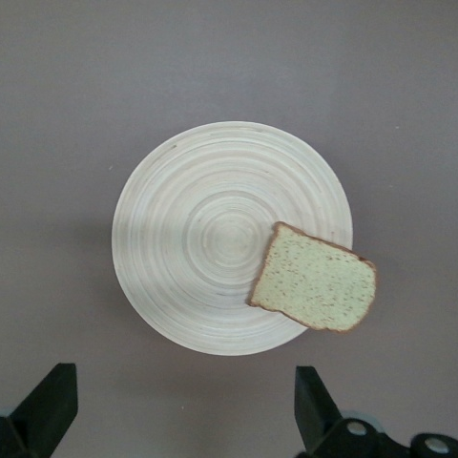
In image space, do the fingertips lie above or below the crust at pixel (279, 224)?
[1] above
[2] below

2

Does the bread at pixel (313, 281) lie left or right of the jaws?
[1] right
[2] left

1

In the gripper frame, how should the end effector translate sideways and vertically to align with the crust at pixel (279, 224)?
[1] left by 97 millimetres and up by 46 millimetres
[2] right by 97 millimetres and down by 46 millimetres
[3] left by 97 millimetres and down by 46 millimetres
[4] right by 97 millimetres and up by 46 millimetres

4

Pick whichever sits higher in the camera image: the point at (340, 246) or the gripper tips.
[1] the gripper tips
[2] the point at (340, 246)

2

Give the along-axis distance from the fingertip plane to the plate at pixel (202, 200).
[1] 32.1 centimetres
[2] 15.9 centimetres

1

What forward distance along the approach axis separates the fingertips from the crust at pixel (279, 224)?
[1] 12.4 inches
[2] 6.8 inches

1

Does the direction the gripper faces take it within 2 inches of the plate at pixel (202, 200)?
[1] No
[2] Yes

1

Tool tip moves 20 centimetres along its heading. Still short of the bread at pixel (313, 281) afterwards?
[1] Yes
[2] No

1

